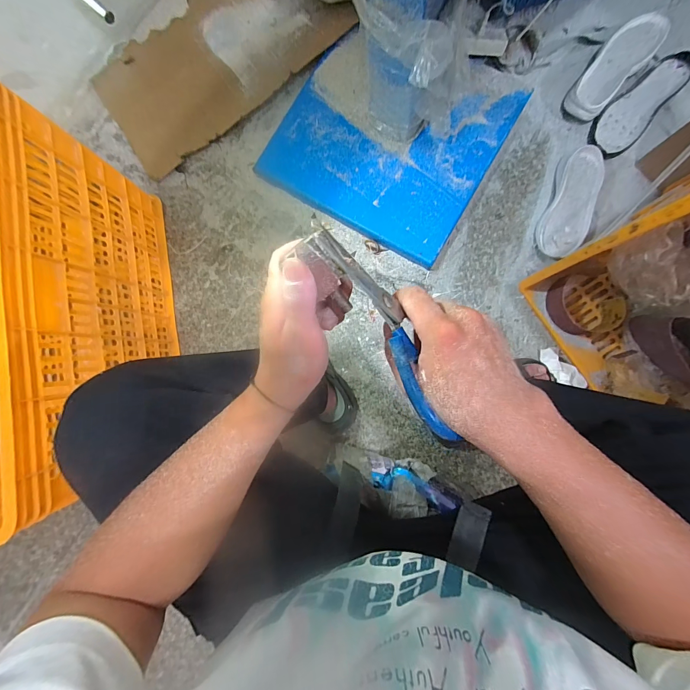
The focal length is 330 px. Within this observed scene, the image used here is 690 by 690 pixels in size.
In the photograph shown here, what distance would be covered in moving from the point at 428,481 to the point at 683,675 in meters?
0.403

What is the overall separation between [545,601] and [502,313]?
1.911 feet

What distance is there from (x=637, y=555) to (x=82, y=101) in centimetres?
137.3

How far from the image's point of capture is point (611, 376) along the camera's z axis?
731 mm

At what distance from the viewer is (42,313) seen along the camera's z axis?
515mm

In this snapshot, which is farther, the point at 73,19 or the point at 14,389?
the point at 73,19

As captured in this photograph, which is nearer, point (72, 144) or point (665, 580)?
point (665, 580)

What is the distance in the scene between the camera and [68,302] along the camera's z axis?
565 mm

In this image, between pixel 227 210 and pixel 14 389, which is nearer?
pixel 14 389

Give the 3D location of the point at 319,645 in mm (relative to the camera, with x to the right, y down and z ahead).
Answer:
(-15, 182, 216)

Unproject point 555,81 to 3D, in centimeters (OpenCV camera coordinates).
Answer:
(52.0, -65.3, 77.5)

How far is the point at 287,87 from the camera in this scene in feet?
2.685

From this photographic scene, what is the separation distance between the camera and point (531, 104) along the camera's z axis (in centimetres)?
77.1

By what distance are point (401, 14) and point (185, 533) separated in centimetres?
71.8

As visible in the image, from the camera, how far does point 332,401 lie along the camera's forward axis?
2.497 feet

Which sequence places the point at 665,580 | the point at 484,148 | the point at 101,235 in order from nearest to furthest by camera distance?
the point at 665,580
the point at 101,235
the point at 484,148

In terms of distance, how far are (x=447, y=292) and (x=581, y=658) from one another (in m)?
0.678

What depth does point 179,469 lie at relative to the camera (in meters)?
0.281

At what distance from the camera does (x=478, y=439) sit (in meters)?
0.235

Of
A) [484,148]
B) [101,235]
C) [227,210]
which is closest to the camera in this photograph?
[101,235]

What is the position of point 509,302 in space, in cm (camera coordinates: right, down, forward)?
(39.3, -10.6, 78.2)

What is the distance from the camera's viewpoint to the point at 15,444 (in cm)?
44.9

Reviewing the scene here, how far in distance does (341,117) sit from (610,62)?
2.029ft
